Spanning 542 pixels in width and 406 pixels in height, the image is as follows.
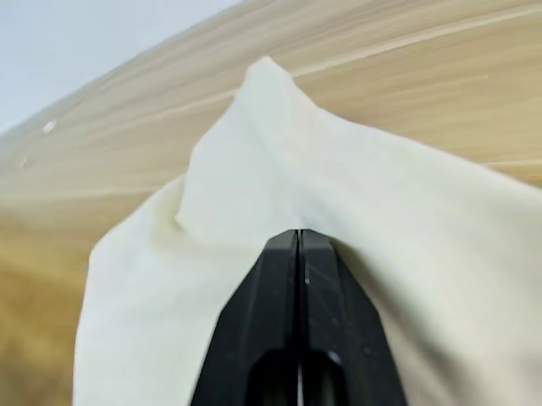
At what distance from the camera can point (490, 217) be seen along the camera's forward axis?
0.08 metres

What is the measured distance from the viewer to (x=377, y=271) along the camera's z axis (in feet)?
0.26

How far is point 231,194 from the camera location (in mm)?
128

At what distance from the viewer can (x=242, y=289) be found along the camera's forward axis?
0.07 m

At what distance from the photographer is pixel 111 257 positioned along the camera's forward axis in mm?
140

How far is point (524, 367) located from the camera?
58mm

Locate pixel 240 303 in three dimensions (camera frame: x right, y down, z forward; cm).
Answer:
(-0.9, 2.1, 6.2)

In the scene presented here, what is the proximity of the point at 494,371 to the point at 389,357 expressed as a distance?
0.096 ft

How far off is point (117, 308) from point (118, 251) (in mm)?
33

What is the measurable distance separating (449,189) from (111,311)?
0.15m

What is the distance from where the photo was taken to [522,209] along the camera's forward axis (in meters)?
0.07

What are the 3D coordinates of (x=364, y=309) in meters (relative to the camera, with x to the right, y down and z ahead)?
(0.021, 0.022, 0.061)

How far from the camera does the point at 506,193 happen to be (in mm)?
74

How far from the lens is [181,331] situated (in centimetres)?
9.9

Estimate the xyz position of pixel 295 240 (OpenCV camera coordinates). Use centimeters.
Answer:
(0.6, 0.7, 7.9)
